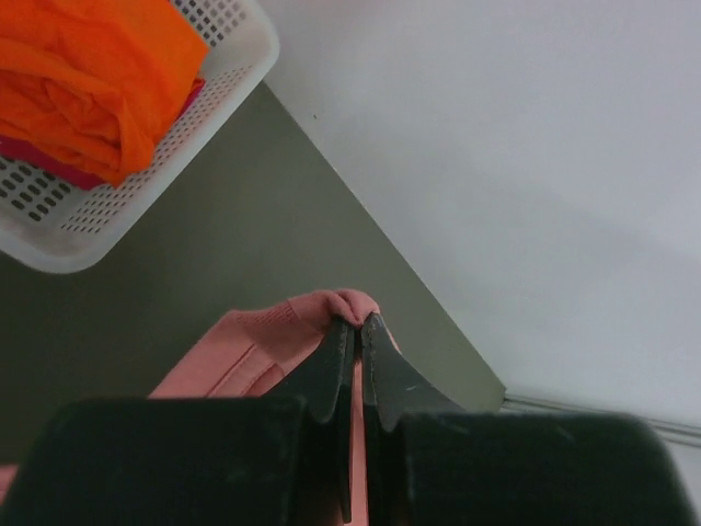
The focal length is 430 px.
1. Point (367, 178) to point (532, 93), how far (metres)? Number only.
0.28
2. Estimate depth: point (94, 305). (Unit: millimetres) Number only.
437
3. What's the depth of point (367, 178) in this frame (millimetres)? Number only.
665
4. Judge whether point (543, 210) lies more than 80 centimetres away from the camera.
No.
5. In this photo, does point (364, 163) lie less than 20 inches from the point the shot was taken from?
No.
